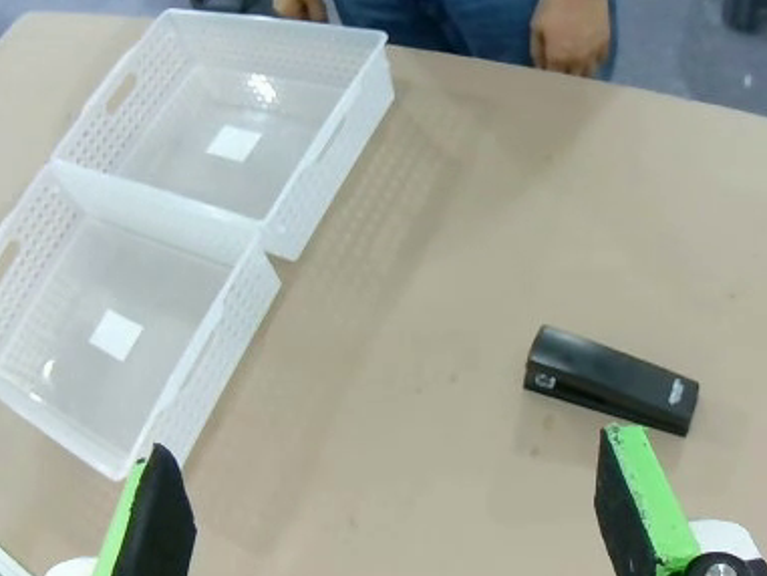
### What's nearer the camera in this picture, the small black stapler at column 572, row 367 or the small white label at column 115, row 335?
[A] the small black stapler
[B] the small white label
A

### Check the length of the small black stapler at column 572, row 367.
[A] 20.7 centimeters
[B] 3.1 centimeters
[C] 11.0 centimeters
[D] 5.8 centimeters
C

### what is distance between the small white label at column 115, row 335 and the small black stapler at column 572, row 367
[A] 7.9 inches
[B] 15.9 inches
B

